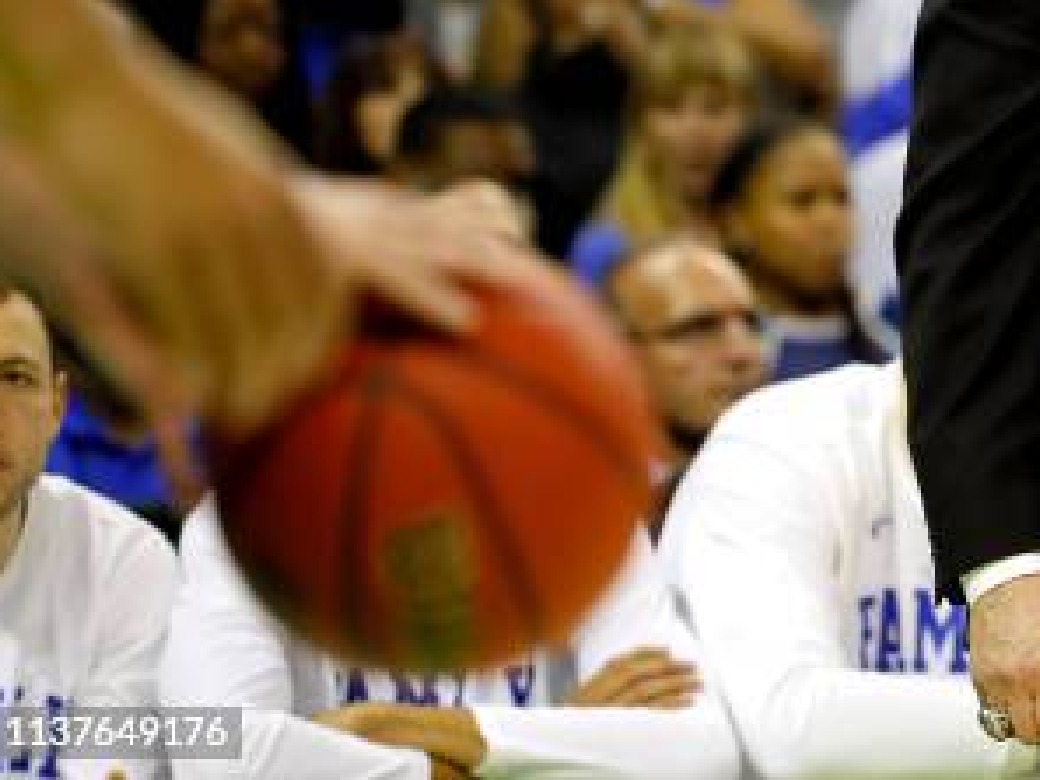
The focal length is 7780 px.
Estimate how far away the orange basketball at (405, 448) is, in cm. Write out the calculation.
Edge pixels: (204, 448), (659, 448)
Real size ≈ 33.8 cm
Size in pixels = 659 - 204 = 455 px
Depth = focal length × real size / size in pixels = 7780 × 33.8 / 455 = 577.9 cm
